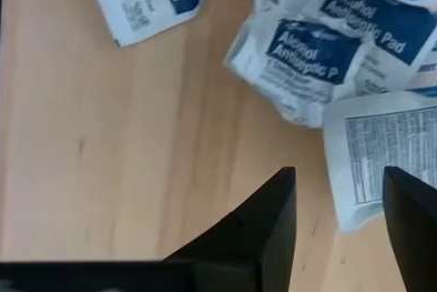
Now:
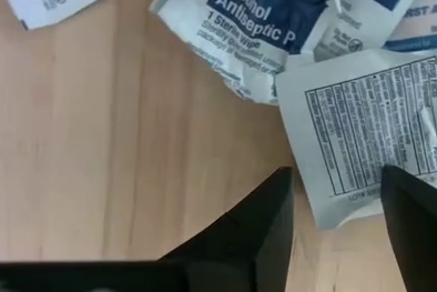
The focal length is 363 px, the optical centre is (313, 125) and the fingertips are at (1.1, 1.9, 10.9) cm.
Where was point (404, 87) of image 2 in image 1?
[428, 125]
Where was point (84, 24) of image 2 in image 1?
[161, 43]
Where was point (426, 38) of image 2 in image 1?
[435, 88]
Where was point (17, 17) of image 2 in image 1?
[112, 35]
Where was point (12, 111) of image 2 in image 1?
[98, 108]
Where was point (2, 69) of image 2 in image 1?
[93, 73]
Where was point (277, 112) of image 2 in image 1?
[320, 133]
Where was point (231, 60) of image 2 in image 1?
[287, 95]
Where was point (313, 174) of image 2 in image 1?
[342, 186]
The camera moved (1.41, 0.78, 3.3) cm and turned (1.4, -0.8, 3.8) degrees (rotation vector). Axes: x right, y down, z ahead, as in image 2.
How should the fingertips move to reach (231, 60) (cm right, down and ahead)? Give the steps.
Match in image 1: (287, 95)
Lens distortion: small
With the camera's turn undone = (287, 95) rotated by (-1.4, 0.8, -3.8) degrees = (290, 106)
Parallax in x = 290 - 231 = 59 px
Pixels from centre = 290 - 313 = -23 px
Depth = (focal length · move right - pixels from centre · move ahead) / parallax = (363 · 1.41 - (-23) · 3.3) / 59 = (511.83 - (-75.9)) / 59 = 587.73 / 59 = 10.0 cm
Right of the camera = (x - centre x) · depth / focal length = (231 - 313) · 10.0 / 363 = -2.3 cm
Down from the camera = (y - centre y) · depth / focal length = (60 - 125) · 10.0 / 363 = -1.8 cm
Offset = (right, down, depth) - fingertips = (-2.3, -1.8, 10.0) - (1.1, 1.9, 10.9) = (-3.4, -3.7, -0.9) cm
Would closing now pinch that exact spot? no
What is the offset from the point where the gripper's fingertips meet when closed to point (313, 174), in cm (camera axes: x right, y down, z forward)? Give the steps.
Match in image 1: (342, 186)
Lens distortion: small
With the camera's turn undone = (342, 186) rotated by (-1.4, 0.8, -3.8) degrees = (352, 193)
Parallax in x = 352 - 313 = 39 px
Pixels from centre = 352 - 313 = 39 px
Depth = (focal length · move right - pixels from centre · move ahead) / parallax = (363 · 1.41 - 39 · 3.3) / 39 = (511.83 - 128.7) / 39 = 383.13 / 39 = 9.8 cm
Right of the camera = (x - centre x) · depth / focal length = (313 - 313) · 9.8 / 363 = 0.0 cm
Down from the camera = (y - centre y) · depth / focal length = (174 - 125) · 9.8 / 363 = 1.3 cm
Offset = (right, down, depth) - fingertips = (0.0, 1.3, 9.8) - (1.1, 1.9, 10.9) = (-1.1, -0.6, -1.1) cm
Would closing now pinch that exact spot? yes
